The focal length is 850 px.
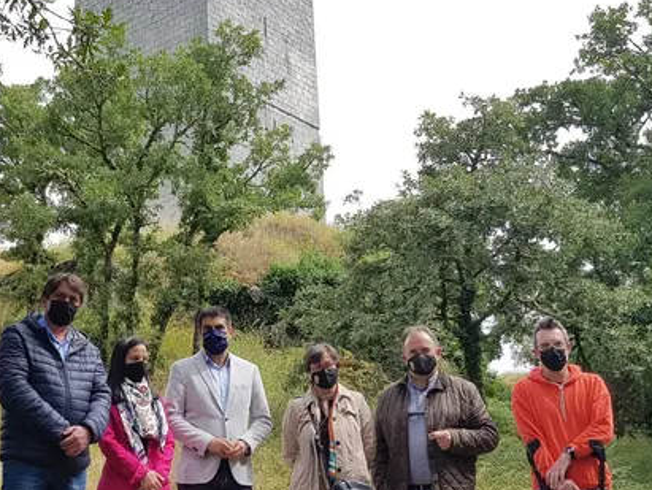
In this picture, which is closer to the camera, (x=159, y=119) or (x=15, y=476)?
(x=15, y=476)

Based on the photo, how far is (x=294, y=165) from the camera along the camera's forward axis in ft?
57.0

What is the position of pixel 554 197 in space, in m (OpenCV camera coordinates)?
(3.43, -0.70, 13.35)

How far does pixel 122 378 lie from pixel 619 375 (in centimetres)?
1259

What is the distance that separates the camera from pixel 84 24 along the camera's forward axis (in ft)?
17.2

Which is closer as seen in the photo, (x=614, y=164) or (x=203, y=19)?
(x=614, y=164)

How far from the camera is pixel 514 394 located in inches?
196

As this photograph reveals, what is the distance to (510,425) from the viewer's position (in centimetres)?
1823

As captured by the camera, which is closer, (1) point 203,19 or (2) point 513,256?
(2) point 513,256

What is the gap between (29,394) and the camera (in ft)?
12.2

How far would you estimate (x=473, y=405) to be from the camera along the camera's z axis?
4.62 m

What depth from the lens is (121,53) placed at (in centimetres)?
1979

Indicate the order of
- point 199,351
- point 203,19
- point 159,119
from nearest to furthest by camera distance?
1. point 199,351
2. point 159,119
3. point 203,19

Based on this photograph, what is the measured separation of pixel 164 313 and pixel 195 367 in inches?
458

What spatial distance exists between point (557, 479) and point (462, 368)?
11029mm

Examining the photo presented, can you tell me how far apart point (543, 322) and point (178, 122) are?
1200 centimetres

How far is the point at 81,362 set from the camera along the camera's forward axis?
4049 millimetres

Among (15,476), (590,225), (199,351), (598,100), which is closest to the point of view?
(15,476)

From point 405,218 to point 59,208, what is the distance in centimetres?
630

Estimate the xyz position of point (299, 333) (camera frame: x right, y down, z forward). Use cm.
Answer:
(-65, 211, 2010)

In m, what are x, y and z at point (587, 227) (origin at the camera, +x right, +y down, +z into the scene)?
(3.91, -0.24, 13.29)

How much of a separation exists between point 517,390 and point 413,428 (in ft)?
2.41

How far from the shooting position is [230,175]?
16.4 meters
